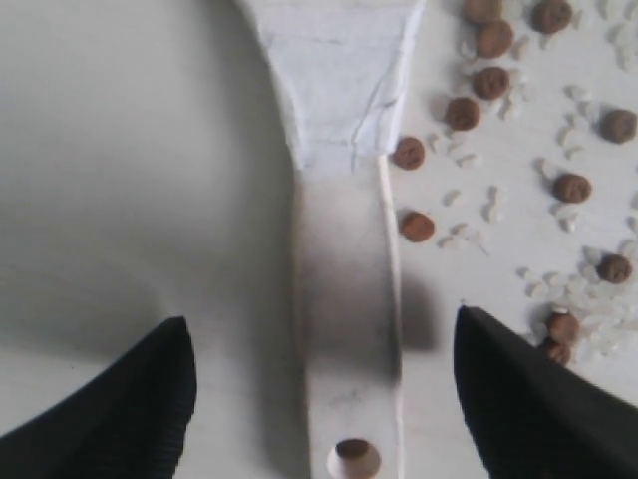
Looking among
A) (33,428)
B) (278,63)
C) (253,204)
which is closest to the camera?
(33,428)

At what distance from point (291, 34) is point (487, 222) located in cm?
6.4

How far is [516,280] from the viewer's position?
0.410 feet

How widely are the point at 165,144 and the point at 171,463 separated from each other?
6.9 centimetres

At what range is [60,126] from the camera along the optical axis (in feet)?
0.37

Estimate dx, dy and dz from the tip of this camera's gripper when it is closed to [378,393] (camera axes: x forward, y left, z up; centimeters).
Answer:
(0.0, -1.3, -1.1)

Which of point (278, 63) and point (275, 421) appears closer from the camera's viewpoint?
point (278, 63)

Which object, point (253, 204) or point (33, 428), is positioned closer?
point (33, 428)

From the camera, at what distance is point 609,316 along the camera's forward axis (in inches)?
5.01

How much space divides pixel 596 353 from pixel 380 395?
0.06 m

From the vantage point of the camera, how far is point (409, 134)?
0.12 m

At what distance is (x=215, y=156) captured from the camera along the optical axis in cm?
11.5

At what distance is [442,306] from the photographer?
127 mm

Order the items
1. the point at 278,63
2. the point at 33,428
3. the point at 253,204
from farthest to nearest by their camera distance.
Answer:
1. the point at 253,204
2. the point at 278,63
3. the point at 33,428

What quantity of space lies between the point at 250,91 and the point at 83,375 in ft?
0.28

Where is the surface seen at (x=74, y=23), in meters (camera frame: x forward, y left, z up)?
(0.107, 0.052, 0.042)

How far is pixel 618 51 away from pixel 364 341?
87 millimetres

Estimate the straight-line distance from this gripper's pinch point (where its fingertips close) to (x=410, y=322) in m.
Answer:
0.02

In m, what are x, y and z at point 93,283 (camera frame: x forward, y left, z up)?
(0.123, 0.056, -0.017)

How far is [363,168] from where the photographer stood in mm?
105

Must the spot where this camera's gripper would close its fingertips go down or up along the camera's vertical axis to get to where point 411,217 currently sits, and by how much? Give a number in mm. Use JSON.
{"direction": "up", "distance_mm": 32}

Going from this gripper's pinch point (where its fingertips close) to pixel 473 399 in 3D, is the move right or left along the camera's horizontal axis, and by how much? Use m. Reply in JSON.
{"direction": "right", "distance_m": 0.032}

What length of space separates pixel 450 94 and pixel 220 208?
6.0 centimetres

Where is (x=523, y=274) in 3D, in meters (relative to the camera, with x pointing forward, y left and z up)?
(0.125, -0.052, -0.015)

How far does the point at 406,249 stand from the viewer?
4.81 inches

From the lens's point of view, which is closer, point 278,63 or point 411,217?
point 278,63

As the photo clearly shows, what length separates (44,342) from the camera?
0.13 meters
